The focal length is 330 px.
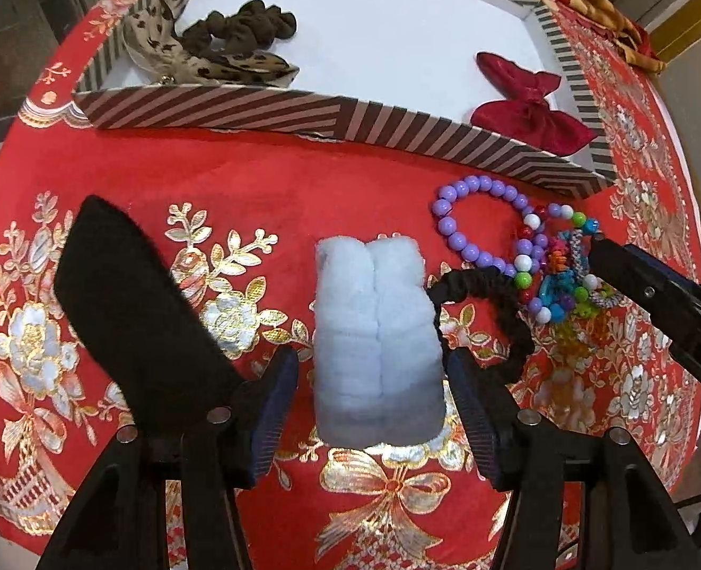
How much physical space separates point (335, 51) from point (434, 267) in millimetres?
149

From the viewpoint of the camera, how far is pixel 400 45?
17.9 centimetres

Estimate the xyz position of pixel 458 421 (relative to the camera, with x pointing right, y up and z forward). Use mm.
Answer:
(54, -70, 151)

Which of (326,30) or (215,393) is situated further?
(326,30)

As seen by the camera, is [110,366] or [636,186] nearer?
[110,366]

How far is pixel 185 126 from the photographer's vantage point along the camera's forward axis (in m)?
0.14

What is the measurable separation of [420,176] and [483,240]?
0.05 metres

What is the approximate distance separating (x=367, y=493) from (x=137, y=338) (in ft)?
0.41

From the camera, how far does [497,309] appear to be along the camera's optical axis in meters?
0.16

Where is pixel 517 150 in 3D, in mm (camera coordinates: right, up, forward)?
(87, 70, 145)

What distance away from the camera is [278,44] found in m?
0.16

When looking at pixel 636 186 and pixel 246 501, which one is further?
pixel 636 186

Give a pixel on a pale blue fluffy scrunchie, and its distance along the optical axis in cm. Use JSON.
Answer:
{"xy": [376, 338], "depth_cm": 11.1}

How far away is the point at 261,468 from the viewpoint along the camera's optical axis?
2.90 inches

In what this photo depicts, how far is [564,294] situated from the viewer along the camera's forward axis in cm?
15.9

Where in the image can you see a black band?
(488, 301)

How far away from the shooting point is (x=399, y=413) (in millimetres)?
107

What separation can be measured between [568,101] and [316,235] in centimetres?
23.1

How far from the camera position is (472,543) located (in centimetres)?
14.0
